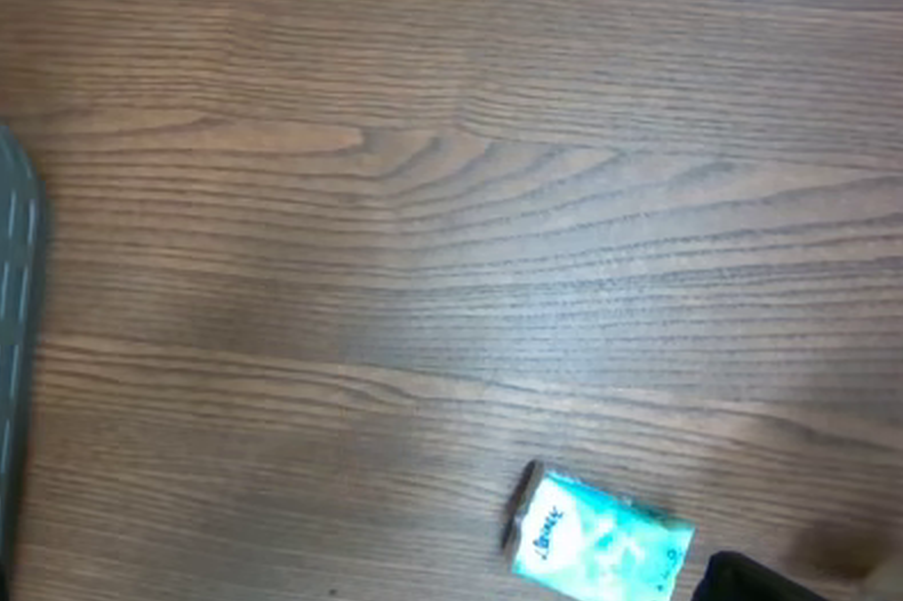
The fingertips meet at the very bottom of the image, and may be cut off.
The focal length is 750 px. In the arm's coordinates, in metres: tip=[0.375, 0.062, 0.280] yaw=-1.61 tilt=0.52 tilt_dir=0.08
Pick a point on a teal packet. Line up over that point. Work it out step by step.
Teal packet: at (600, 547)
Spot straight below the gripper: (377, 418)
Error right in the image ≈ 0.103 m
Error up in the image ≈ -0.056 m
Image right, in the arm's axes = (cos(yaw), sin(yaw)) = (cos(-1.61), sin(-1.61)) = (-0.039, -0.999)
Image up, in the arm's axes = (-sin(yaw), cos(yaw)) = (0.999, -0.039)
Move = error right × image right + error up × image up = 0.103 × (-0.039, -0.999) + (-0.056) × (0.999, -0.039) = (-0.060, -0.101) m
New position = tip + move = (0.375, 0.062) + (-0.060, -0.101) = (0.315, -0.039) m
Length of the move = √((-0.060)² + (-0.101)²) = 0.117 m
Already lined up (within 0.02 m)? 0.117 ≥ 0.02, so no
